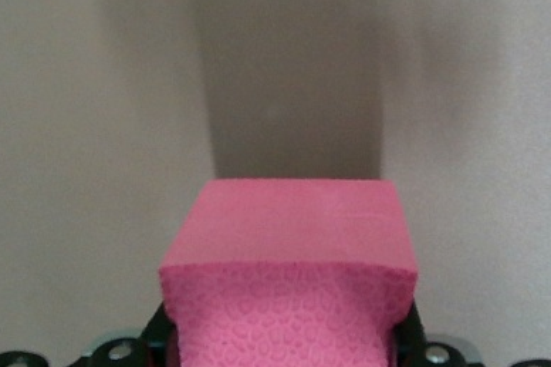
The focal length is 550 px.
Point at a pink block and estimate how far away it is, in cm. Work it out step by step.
Location: (287, 275)
Endpoints: (168, 314), (405, 314)
Apparent size = 405 - 168 = 237 px
Real size ≈ 5.7 cm
Distance = focal length · real size / apparent size = 550 · 5.7 / 237 = 13.2 cm
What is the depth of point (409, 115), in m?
0.195
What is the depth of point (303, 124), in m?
0.207
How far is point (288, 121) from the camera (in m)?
0.208
